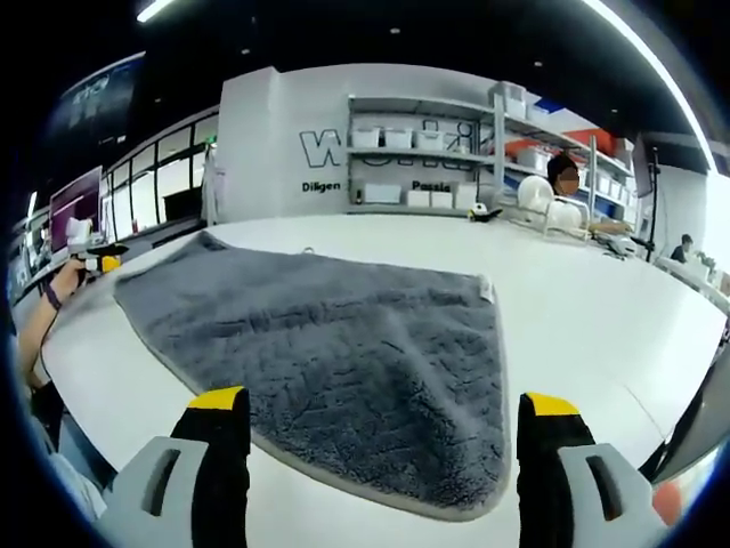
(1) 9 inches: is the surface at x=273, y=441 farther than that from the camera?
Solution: no
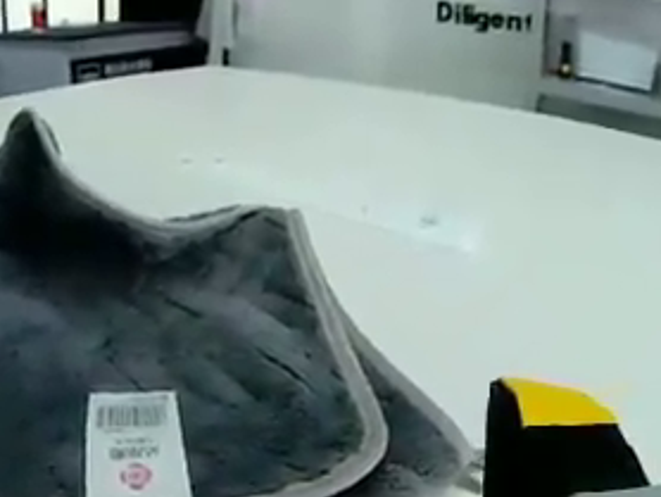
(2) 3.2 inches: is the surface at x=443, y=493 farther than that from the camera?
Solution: yes
